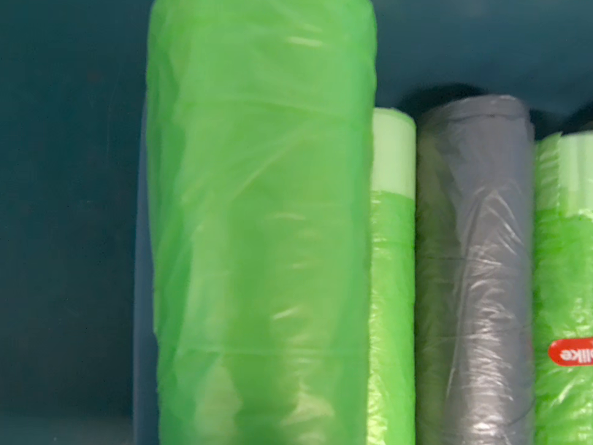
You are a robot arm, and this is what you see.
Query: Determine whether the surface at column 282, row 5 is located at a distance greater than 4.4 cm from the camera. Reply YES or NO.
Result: YES
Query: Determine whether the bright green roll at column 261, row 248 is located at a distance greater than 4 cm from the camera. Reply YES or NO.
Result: YES
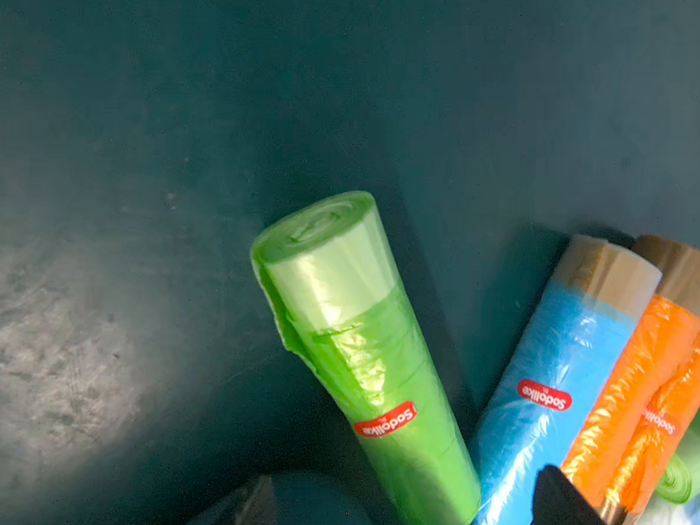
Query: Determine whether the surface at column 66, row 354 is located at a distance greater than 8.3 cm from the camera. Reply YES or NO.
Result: YES
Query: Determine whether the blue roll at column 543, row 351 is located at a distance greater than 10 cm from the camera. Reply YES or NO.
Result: YES
